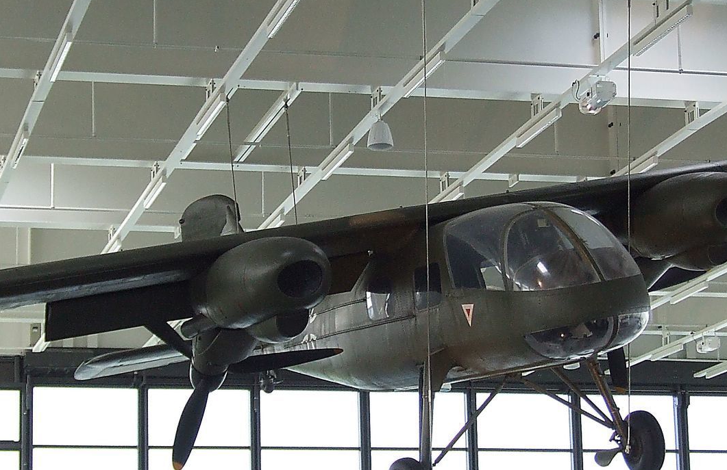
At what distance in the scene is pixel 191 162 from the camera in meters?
11.7

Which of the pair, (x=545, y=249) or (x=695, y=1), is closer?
(x=545, y=249)

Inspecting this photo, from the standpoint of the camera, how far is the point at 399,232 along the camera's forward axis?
7.71m

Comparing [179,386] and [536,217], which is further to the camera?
[179,386]

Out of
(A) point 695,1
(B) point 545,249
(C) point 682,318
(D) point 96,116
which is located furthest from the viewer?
(C) point 682,318

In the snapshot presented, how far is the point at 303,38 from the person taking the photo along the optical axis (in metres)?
10.0

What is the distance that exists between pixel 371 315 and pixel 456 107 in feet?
15.8

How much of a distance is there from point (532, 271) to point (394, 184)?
7.37m

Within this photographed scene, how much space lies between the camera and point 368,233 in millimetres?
7602

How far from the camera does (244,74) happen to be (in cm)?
1010

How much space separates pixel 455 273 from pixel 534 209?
0.57 meters

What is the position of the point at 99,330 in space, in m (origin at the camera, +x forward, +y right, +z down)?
(7.41, -1.44, 0.52)

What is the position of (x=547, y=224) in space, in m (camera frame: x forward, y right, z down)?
(6.84, 0.93, -0.05)

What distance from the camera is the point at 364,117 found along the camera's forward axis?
11.5 meters

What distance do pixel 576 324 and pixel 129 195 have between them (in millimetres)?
7643

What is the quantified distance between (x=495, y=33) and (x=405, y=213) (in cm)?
310

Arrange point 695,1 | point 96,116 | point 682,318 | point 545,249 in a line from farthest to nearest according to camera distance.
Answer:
1. point 682,318
2. point 96,116
3. point 695,1
4. point 545,249

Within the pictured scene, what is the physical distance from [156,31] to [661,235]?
402cm

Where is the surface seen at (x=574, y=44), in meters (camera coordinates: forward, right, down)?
(10.26, 1.59, -1.44)

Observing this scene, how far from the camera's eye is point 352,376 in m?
7.90

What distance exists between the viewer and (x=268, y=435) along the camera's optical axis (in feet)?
63.8

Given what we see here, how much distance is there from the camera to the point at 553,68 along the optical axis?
10.3m

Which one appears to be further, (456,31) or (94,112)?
(94,112)
